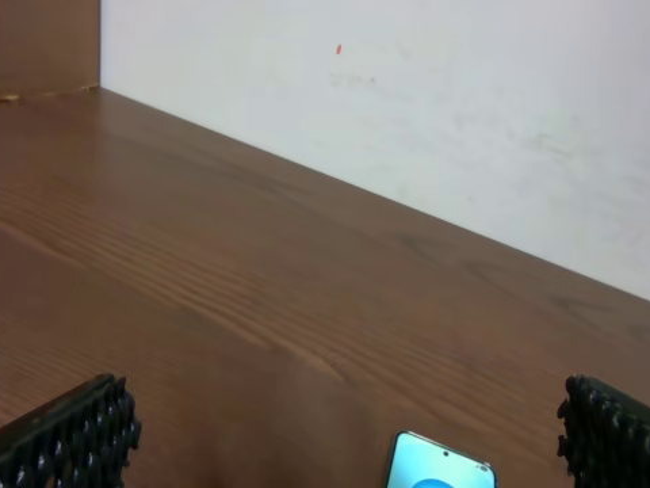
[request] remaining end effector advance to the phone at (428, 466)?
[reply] 113 millimeters
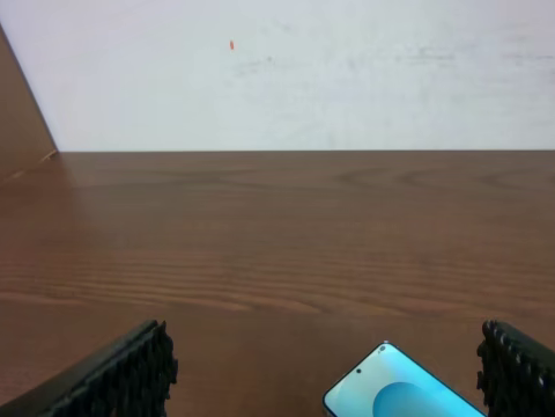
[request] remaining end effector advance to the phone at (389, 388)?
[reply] 102 millimeters
